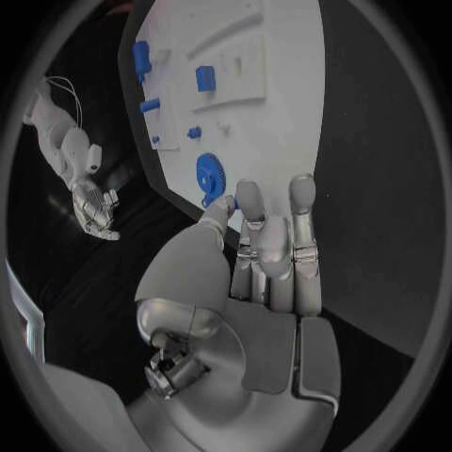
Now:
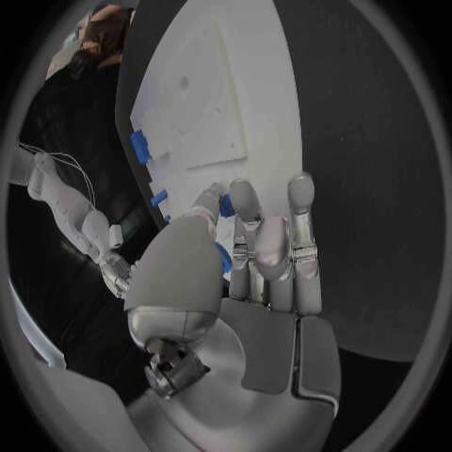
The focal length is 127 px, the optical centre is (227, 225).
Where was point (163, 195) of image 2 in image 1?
[154, 103]
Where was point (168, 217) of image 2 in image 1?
[156, 139]
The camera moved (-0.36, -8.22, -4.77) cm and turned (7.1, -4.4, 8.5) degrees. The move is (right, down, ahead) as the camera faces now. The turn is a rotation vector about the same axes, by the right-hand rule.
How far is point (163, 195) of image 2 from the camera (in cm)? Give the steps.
Match in image 1: (154, 103)
Lens distortion: too large to triangulate
Depth: about 24.4 cm
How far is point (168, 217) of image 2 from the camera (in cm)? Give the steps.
Match in image 1: (156, 139)
Lens distortion: too large to triangulate
Depth: about 30.8 cm
